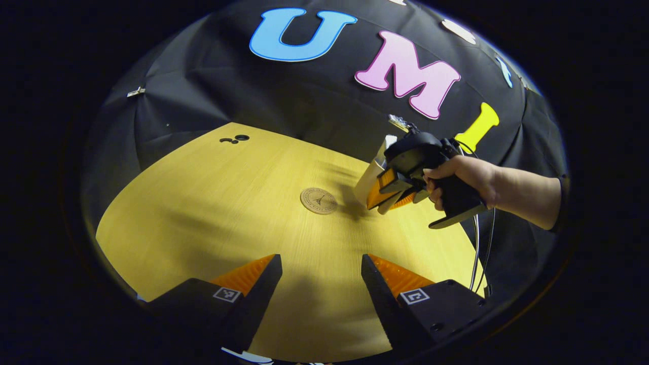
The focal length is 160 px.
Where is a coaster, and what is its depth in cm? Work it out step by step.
Position in the image: (318, 201)
Edge pixels: (300, 193), (337, 208)
Size in pixels = √((337 − 300)² + (208 − 193)²) = 40 px
Real size ≈ 9.6 cm
Distance = focal length × real size ÷ size in pixels = 160 × 9.6 ÷ 40 = 38.4 cm
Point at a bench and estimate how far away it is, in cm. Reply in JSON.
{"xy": [213, 203], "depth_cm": 26.7}
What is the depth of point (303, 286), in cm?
20.9
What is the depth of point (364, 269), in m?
0.14
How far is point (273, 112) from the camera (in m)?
0.50
